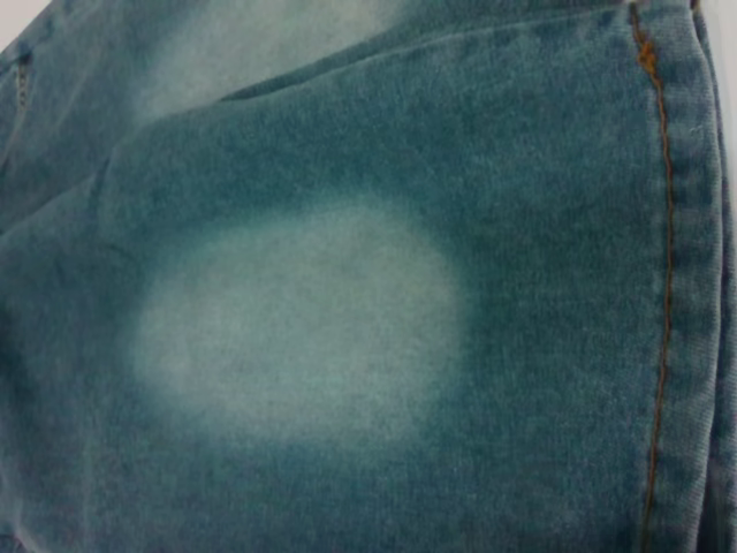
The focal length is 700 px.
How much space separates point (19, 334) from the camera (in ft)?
1.269

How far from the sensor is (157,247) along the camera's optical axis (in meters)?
0.317

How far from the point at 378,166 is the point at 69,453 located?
221 mm

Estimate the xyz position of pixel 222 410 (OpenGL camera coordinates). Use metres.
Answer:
(-0.064, -0.055, -0.291)

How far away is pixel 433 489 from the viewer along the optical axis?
0.226m

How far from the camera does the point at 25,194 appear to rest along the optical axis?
1.350ft

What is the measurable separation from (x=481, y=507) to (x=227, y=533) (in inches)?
4.53

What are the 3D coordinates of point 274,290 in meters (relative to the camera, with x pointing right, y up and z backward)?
(-0.041, -0.005, -0.282)

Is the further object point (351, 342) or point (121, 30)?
point (121, 30)

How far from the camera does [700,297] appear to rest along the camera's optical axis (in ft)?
0.609

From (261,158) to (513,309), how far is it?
0.393 feet

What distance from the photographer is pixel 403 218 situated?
9.73 inches

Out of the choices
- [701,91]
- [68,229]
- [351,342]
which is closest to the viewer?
[701,91]

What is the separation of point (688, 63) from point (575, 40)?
0.107ft

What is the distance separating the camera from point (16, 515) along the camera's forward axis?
35.9 centimetres

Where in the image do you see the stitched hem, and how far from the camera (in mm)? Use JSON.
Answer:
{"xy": [679, 289], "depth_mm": 189}

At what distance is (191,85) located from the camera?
336 mm

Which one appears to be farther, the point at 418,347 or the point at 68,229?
the point at 68,229
